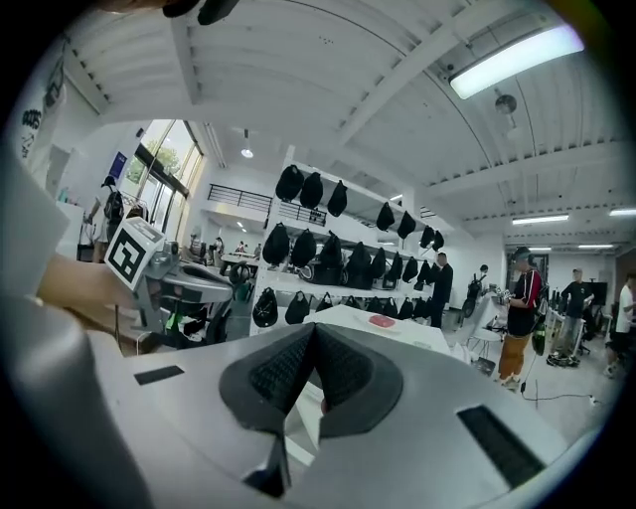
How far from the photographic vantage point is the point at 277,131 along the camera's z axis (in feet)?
5.386

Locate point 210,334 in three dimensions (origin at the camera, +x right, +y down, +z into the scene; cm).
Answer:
(-80.3, 62.6, 89.6)

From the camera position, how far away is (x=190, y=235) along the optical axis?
193.57 inches

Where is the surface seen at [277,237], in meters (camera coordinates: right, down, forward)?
(-0.237, -0.084, 0.877)

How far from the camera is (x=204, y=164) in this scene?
484.3cm

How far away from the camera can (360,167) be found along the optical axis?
80.63 inches

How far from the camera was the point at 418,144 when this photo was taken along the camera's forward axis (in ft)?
5.141

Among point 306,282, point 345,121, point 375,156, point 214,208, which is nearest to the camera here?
point 306,282

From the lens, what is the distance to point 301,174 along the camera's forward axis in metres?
0.961

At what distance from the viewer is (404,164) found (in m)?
2.059

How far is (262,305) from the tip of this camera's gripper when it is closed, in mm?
889

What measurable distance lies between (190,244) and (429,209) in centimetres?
778.4

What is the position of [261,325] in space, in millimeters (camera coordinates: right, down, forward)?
(-351, 470, 857)

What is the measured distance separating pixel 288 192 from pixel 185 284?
0.883m

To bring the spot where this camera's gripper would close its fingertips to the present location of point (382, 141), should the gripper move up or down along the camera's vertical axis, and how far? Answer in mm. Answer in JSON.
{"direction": "up", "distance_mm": 1576}

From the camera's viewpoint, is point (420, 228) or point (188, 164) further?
point (188, 164)

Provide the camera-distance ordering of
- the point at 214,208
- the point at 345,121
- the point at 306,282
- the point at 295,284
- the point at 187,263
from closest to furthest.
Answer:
1. the point at 187,263
2. the point at 295,284
3. the point at 306,282
4. the point at 345,121
5. the point at 214,208

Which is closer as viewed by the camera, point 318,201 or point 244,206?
point 318,201

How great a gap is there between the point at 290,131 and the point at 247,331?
2.616m

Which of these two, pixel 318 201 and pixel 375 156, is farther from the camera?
pixel 375 156

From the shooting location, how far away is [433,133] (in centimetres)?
130.0

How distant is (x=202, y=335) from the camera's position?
0.922m

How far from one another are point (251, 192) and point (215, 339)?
676.7 centimetres

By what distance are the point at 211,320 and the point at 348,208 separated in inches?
67.38

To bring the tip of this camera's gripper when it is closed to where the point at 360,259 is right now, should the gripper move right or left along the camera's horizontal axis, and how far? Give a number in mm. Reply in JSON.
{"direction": "right", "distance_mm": 327}

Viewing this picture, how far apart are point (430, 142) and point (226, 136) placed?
6.180 m

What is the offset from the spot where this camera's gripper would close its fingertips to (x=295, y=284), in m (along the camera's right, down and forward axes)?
(-0.144, 0.181, 0.912)
